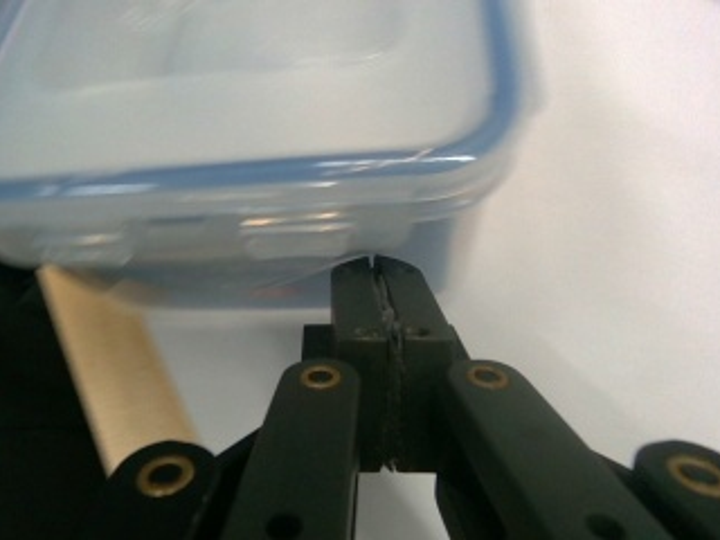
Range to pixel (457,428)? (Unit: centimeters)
Depth: 6.7 centimeters.
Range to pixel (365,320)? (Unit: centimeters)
Depth: 8.8 centimeters.
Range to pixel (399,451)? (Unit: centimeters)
Depth: 8.2 centimeters.
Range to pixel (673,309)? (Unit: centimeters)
Depth: 13.3 centimeters.
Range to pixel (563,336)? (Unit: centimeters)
Depth: 13.3 centimeters.
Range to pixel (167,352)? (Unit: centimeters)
Depth: 14.8 centimeters.
